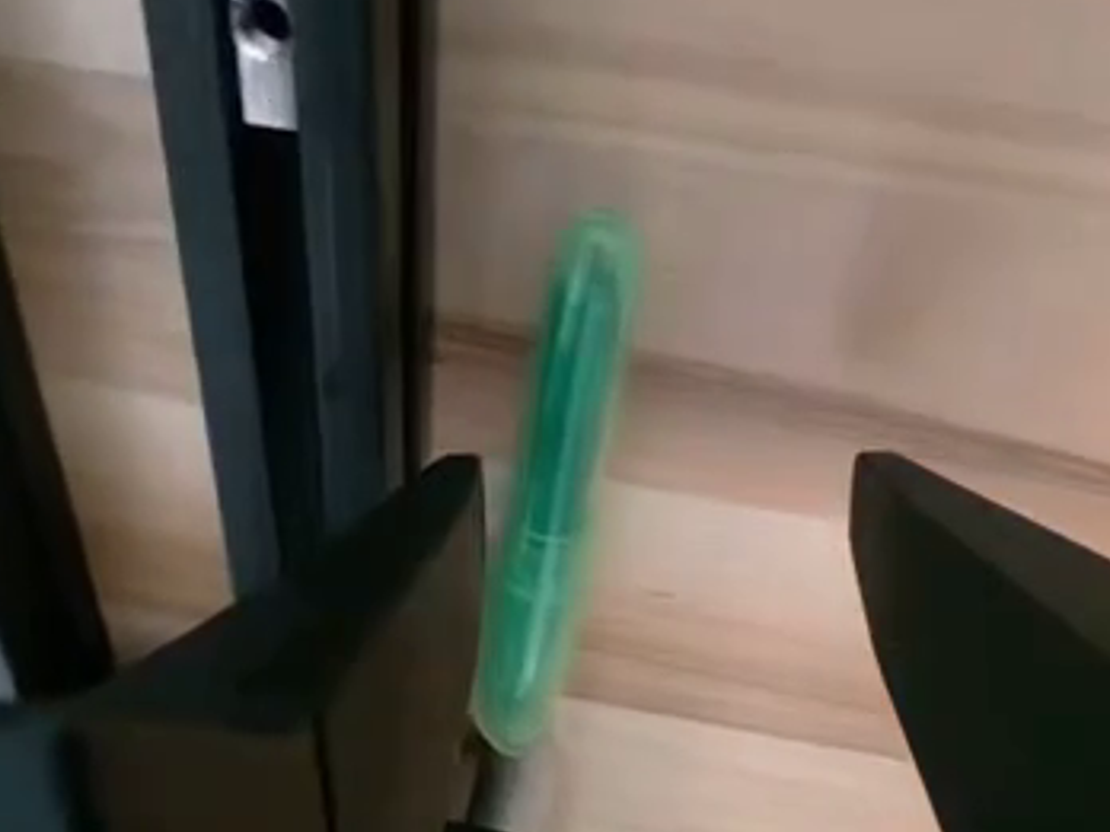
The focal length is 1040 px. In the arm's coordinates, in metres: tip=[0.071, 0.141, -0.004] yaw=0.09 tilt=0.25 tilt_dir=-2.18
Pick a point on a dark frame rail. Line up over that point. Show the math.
Dark frame rail: pixel (301, 192)
Where the gripper would land: (691, 411)
Error right in the picture ≈ -0.037 m
Error up in the picture ≈ 0.033 m
Picture right, in the arm's axes = (cos(yaw), sin(yaw)) = (cos(0.09), sin(0.09)) = (0.996, 0.090)
Picture up, in the arm's axes = (-sin(yaw), cos(yaw)) = (-0.090, 0.996)
Move = error right × picture right + error up × picture up = -0.037 × (0.996, 0.090) + 0.033 × (-0.090, 0.996) = (-0.040, 0.030) m
Goal = tip + move = (0.071, 0.141) + (-0.040, 0.030) = (0.031, 0.171) m
Distance to move = √((-0.040)² + 0.030²) = 0.050 m
Lined up before the move (within 0.02 m)? 0.050 ≥ 0.02, so no
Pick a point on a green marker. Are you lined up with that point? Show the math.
Green marker: pixel (547, 486)
Where the gripper would land: (691, 411)
Error right in the picture ≈ -0.017 m
Error up in the picture ≈ -0.006 m
Picture right, in the arm's axes = (cos(yaw), sin(yaw)) = (cos(0.09), sin(0.09)) = (0.996, 0.090)
Picture up, in the arm's axes = (-sin(yaw), cos(yaw)) = (-0.090, 0.996)
Move = error right × picture right + error up × picture up = -0.017 × (0.996, 0.090) + (-0.006) × (-0.090, 0.996) = (-0.016, -0.008) m
Goal = tip + move = (0.071, 0.141) + (-0.016, -0.008) = (0.055, 0.133) m
Distance to move = √((-0.016)² + (-0.008)²) = 0.018 m
Lined up (within 0.02 m)? 0.018 < 0.02, so yes
